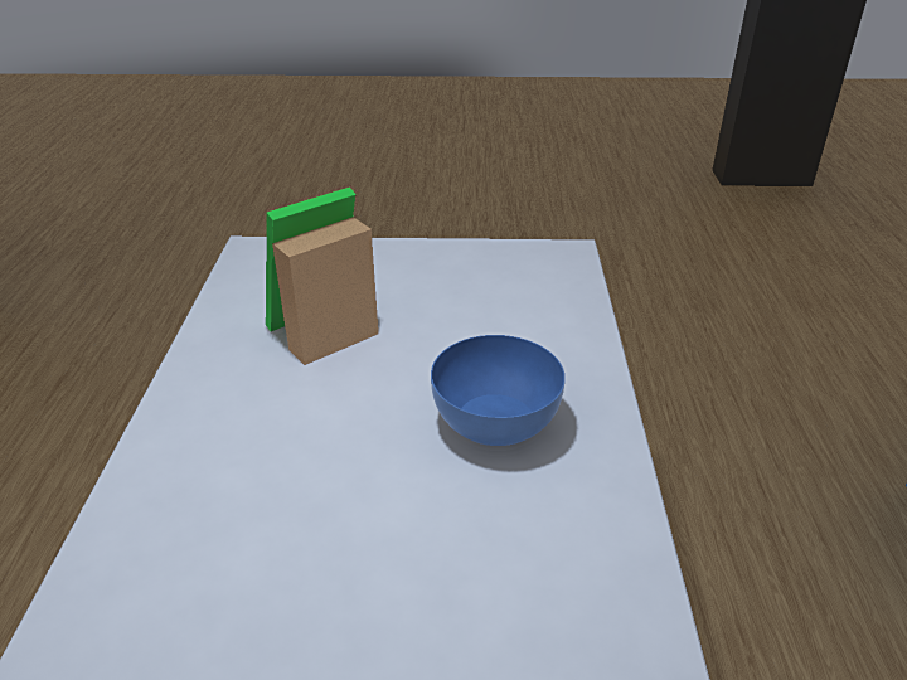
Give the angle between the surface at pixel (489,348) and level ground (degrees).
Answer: 83
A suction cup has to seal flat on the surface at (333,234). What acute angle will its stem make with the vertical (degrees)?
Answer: 1
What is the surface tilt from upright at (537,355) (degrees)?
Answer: 5
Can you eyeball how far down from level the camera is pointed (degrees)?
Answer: 36
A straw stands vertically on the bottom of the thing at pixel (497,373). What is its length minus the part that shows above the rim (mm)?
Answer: 69
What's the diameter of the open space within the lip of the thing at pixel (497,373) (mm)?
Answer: 152
